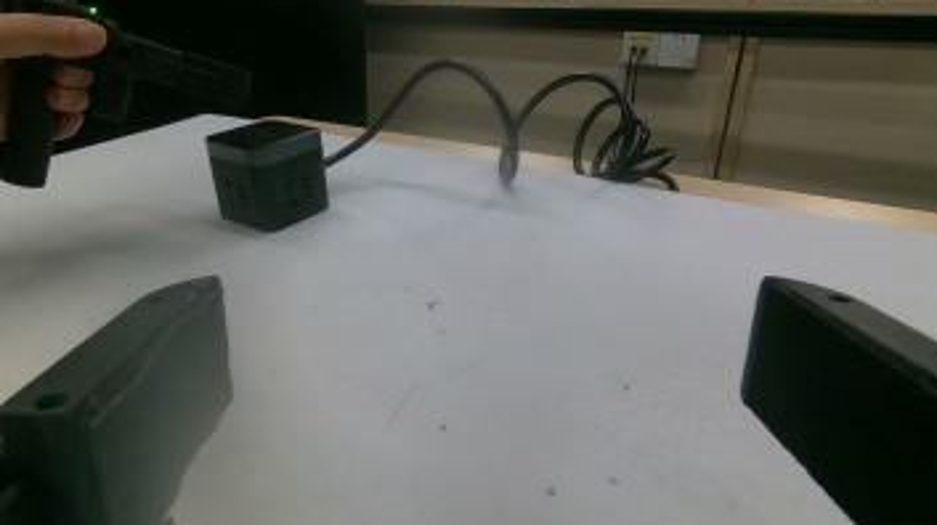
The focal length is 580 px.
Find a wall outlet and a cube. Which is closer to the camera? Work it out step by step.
Wall outlet: at (659, 49), depth ~ 135.0 cm
Cube: at (266, 176), depth ~ 36.0 cm
Depths: 36.0 < 135.0
Answer: cube
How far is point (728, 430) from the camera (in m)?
0.209
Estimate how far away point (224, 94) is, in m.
0.357
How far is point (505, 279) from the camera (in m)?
0.314
